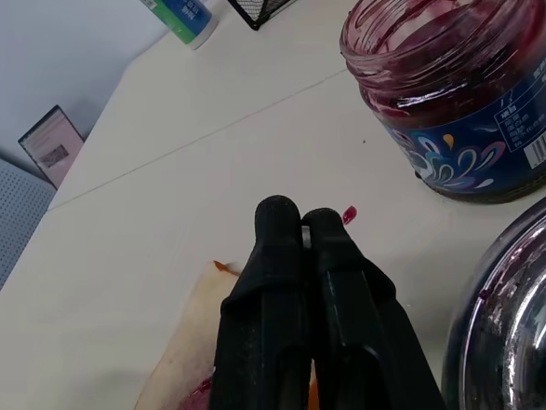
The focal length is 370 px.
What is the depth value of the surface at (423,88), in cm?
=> It's 11.6 centimetres away.
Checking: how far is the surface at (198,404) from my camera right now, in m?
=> That's 0.182 metres.
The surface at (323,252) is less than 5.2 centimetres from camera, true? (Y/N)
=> N
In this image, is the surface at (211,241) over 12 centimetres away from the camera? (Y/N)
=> Y
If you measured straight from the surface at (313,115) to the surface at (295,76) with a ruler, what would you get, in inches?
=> Somewhere around 2.5 inches.
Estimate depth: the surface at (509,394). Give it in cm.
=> 11.2 centimetres from the camera.
